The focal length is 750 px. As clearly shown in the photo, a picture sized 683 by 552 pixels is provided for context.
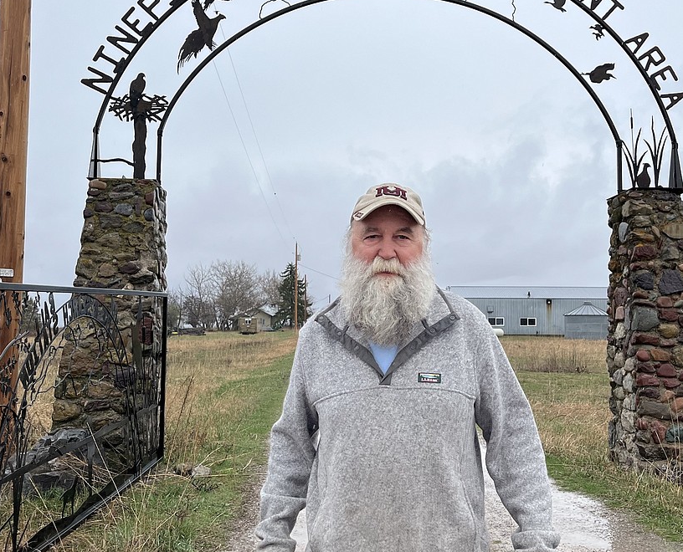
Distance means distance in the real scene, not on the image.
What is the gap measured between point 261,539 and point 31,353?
9.39 feet

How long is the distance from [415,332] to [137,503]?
4212 millimetres

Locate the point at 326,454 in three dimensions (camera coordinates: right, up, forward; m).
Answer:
(-0.04, -0.46, 1.94)

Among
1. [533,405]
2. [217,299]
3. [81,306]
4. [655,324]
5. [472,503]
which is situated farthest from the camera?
[217,299]

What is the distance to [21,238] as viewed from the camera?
6287mm

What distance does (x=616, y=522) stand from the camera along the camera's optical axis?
549 cm

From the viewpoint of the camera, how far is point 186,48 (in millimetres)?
7333

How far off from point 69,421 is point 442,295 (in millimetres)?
5402

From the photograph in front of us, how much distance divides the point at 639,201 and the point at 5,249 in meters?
5.65

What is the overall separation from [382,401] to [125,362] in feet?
16.9

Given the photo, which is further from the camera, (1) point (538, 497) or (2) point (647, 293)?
(2) point (647, 293)

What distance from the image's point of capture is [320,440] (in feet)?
6.61

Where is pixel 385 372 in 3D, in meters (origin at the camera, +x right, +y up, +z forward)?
(0.11, -0.25, 1.94)

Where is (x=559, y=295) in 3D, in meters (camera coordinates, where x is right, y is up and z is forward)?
(16.74, -1.52, 57.39)

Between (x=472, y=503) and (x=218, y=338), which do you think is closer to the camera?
(x=472, y=503)

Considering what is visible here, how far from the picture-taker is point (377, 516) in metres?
1.84

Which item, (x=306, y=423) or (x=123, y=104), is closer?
(x=306, y=423)

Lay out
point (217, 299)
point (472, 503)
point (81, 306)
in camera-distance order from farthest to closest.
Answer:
point (217, 299), point (81, 306), point (472, 503)

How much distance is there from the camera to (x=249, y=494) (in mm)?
6332

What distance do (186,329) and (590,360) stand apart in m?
40.5

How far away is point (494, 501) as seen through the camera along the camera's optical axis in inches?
241

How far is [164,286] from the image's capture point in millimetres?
7877

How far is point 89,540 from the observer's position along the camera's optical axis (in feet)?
14.9
